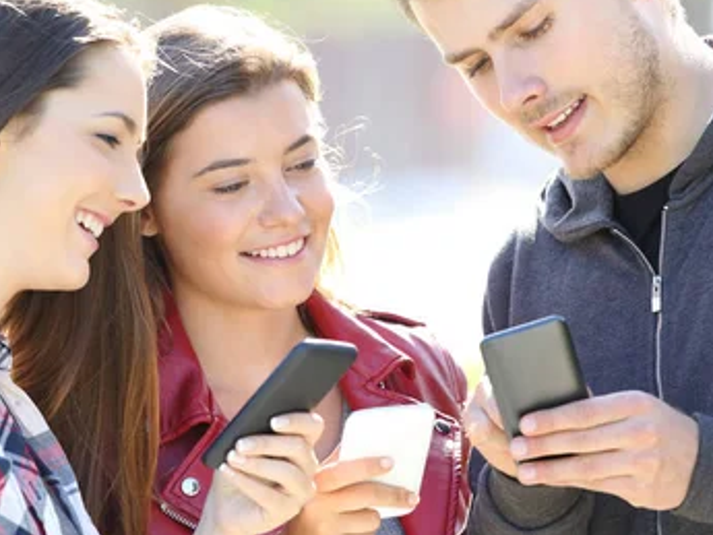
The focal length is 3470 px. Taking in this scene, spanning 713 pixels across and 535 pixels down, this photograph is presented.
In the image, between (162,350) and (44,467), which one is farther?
(162,350)

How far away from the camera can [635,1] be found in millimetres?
6559

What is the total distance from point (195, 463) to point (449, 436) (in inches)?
26.0

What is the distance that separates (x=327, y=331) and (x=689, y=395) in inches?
69.6

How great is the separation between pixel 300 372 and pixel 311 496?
12.1 inches

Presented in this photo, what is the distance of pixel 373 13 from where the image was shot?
67.6 meters

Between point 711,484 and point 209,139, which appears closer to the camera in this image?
point 711,484

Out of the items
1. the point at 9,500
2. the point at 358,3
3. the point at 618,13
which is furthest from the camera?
the point at 358,3

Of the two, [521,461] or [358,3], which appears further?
[358,3]

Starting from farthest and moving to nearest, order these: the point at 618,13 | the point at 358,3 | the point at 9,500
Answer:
the point at 358,3, the point at 618,13, the point at 9,500

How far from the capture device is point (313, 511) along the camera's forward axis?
6.46 meters

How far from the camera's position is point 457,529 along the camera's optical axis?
721 cm

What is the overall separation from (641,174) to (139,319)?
3.42ft

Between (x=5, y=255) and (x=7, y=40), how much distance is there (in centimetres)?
38

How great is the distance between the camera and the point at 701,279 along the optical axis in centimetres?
621

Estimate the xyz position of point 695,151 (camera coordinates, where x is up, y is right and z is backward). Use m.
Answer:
(0.21, 0.61, -6.26)

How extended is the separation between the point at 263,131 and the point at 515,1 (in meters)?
1.10

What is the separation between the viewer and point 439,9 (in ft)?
21.8

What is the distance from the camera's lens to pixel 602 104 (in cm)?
642

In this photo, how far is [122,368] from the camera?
22.2 ft

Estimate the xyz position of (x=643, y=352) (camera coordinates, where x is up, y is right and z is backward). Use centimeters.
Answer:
(-16, 53, -637)

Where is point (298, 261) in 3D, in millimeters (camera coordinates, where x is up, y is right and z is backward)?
(13, -124, -7429)

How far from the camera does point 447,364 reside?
7.99m
